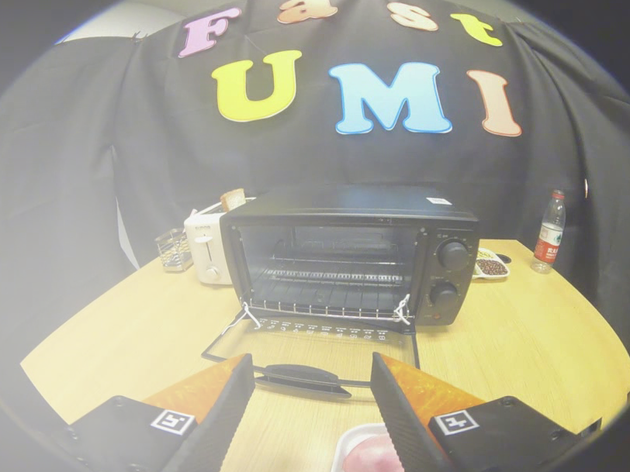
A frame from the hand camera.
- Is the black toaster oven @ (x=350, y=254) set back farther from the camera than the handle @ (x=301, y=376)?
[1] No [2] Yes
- 2
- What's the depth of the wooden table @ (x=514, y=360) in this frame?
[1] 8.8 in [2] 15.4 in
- 1
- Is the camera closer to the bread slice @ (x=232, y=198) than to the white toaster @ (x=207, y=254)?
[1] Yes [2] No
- 2
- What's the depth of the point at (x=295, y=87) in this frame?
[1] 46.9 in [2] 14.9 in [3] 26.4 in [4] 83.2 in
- 3
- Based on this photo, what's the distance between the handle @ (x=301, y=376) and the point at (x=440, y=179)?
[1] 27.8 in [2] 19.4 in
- 1
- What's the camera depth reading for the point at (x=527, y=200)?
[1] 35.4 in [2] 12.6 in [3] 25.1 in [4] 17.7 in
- 3
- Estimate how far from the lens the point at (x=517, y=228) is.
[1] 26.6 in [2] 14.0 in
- 1
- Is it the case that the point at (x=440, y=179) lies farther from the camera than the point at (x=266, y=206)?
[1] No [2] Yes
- 2
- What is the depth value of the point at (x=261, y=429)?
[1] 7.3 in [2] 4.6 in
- 1
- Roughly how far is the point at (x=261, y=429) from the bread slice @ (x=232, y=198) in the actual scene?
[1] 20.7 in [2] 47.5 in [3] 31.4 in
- 1
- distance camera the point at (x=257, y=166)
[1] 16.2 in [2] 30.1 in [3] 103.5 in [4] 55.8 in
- 2
